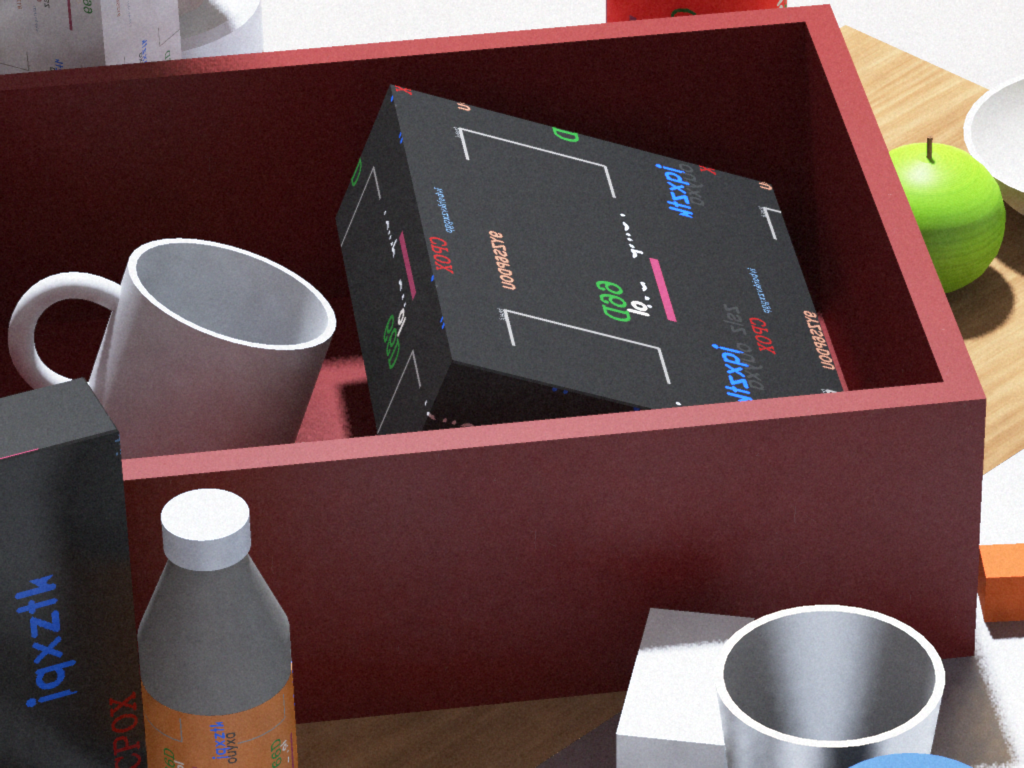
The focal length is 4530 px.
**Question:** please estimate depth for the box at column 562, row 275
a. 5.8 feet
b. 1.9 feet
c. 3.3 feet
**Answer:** a

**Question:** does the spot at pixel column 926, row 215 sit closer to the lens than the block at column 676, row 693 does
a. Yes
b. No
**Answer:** b

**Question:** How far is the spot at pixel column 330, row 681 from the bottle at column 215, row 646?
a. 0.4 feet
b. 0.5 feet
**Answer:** b

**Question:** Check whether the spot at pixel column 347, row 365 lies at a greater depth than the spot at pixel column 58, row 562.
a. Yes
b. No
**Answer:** a

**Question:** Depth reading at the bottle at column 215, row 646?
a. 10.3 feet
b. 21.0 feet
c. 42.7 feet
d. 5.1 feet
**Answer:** d

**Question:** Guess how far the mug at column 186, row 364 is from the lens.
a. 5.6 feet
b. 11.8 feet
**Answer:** a

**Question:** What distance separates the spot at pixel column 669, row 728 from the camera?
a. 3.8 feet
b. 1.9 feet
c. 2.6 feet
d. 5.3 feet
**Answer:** d

